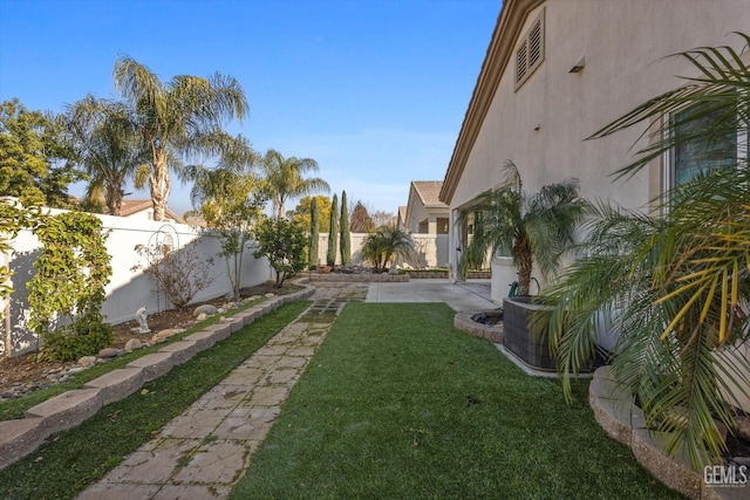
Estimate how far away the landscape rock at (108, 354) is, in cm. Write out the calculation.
Endpoints: (96, 355), (121, 352)
Actual size ≈ 31.6 cm
Size in the image = sqrt((121 - 96)^2 + (355 - 352)^2) = 25 px
Focal length ≈ 360 px
Depth = focal length * actual size / size in the image = 360 * 31.6 / 25 = 455.0 cm
